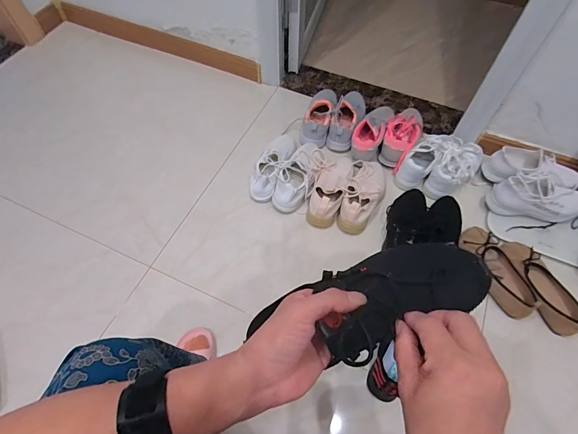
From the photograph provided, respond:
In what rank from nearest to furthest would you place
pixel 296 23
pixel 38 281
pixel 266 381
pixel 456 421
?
pixel 456 421
pixel 266 381
pixel 38 281
pixel 296 23

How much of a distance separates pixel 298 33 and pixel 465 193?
2.392 ft

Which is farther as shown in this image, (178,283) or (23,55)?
(23,55)

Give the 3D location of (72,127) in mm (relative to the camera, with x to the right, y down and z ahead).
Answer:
(-654, -269, 1056)

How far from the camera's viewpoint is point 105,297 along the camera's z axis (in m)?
0.861

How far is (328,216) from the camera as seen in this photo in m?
0.928

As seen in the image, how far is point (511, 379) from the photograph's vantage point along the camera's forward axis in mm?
816

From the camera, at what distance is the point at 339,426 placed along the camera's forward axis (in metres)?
0.719

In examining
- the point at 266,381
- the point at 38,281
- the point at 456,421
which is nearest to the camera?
the point at 456,421

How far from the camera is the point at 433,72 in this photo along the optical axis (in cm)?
134.6

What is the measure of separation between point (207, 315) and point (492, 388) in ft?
2.299

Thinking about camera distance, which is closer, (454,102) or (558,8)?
(558,8)

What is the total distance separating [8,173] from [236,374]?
1122mm

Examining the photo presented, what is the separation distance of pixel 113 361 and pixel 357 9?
5.674 ft

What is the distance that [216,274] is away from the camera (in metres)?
0.887

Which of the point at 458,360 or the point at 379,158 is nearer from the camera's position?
the point at 458,360

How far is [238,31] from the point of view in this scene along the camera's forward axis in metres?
1.152

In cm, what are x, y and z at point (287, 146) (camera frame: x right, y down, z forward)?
(-0.6, -21.3, 106.4)

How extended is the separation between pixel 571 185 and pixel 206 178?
39.54 inches

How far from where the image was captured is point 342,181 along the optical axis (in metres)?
0.980

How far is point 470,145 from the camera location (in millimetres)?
1029

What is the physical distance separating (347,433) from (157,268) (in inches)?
22.94

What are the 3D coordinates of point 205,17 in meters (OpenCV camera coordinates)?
(-0.462, -1.108, 1.944)
